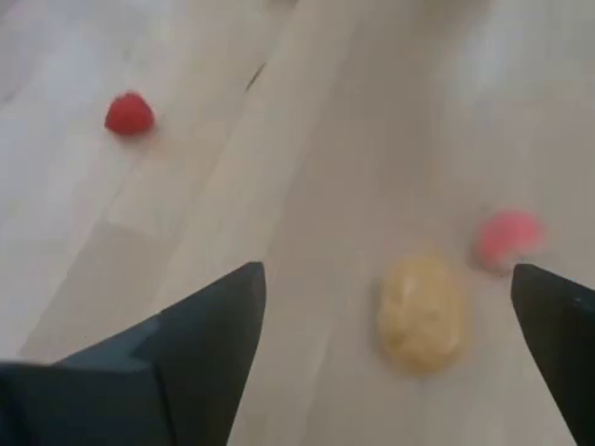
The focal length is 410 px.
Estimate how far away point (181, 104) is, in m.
0.26
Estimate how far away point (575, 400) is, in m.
0.08
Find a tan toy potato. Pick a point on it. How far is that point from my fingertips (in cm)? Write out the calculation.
Where the fingertips would meet: at (381, 289), depth ≈ 10.9 cm
Tan toy potato: at (423, 328), depth ≈ 17.7 cm
Ahead = object depth - fingertip depth = 17.7 - 10.9 = 6.8 cm
Right of the fingertips ≈ 2.5 cm
Down from the fingertips ≈ 2.9 cm
Distance = √(ahead² + right² + down²) = √(6.8² + 2.5² + 2.9²) = 7.8 cm
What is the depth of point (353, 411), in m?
0.19
